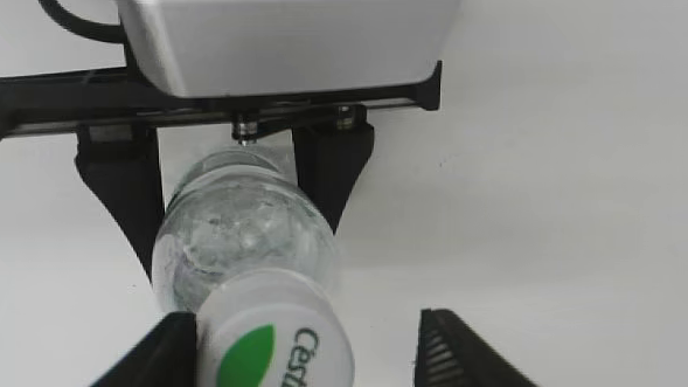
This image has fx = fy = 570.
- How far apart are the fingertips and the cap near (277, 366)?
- 13 mm.
